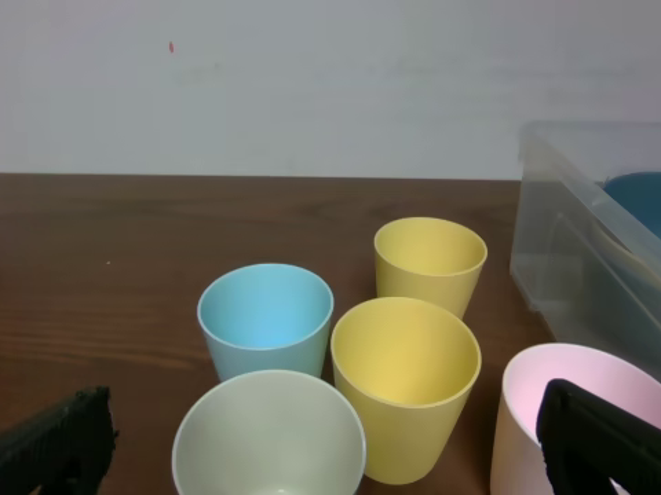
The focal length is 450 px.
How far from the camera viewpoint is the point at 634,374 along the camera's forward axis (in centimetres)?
21.6

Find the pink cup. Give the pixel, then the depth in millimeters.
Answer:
[620, 389], 220 millimeters

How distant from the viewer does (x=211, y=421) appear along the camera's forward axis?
0.196 metres

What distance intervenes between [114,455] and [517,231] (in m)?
0.359

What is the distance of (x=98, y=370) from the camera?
0.316 metres

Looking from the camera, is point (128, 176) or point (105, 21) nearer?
point (105, 21)

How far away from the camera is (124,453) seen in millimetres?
263

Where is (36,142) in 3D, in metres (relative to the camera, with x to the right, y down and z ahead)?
(-0.395, -0.141, 0.583)

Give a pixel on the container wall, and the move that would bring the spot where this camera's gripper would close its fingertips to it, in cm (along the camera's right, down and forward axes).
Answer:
[590, 234], offset (16.4, -4.2, 18.5)

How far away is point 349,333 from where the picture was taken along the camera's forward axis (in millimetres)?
251

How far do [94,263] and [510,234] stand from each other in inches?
16.98

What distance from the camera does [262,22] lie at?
19.95 inches

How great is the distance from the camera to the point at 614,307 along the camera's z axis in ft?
0.854

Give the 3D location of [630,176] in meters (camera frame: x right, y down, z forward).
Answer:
(0.252, -0.060, 0.381)

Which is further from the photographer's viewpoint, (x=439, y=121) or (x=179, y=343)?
(x=439, y=121)

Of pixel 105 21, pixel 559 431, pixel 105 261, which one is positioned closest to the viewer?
pixel 559 431

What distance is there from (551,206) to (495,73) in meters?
0.268

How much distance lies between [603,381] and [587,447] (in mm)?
189

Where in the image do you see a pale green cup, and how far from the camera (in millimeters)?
(270, 440), 218 millimeters

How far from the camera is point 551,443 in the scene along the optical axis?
0.076 meters
